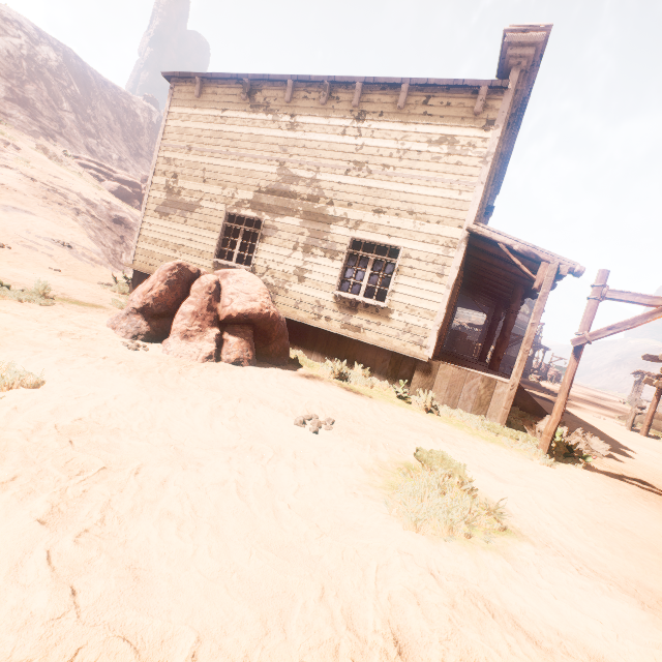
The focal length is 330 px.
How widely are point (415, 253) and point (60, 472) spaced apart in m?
7.36

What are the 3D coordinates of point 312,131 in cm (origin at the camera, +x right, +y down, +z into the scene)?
(-48, -533, 886)

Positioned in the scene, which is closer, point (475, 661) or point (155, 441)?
point (475, 661)

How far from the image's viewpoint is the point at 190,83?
408 inches

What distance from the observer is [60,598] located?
143 cm

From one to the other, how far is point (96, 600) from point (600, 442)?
800 cm

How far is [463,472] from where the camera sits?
3.96 m

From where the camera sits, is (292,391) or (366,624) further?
(292,391)

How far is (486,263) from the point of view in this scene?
32.4ft

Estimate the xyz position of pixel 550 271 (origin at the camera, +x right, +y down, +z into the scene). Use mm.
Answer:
(4488, -1214, 6758)

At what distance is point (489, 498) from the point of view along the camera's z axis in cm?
362

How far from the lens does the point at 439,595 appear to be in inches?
80.6

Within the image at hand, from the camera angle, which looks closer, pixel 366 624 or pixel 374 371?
pixel 366 624

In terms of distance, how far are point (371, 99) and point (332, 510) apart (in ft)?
30.4

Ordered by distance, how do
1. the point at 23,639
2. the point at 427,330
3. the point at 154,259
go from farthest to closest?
the point at 154,259 > the point at 427,330 > the point at 23,639

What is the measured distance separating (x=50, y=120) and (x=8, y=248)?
3342 cm

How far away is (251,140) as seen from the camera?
31.2ft

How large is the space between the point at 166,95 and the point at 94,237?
273 feet

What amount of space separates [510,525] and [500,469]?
5.15 feet

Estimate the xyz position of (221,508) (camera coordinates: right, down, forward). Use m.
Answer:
(-0.76, 1.23, 2.30)

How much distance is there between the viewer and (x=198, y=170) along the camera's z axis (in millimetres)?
10180

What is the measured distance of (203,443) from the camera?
3.06m

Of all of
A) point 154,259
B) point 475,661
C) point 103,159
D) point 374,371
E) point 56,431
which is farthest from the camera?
point 103,159
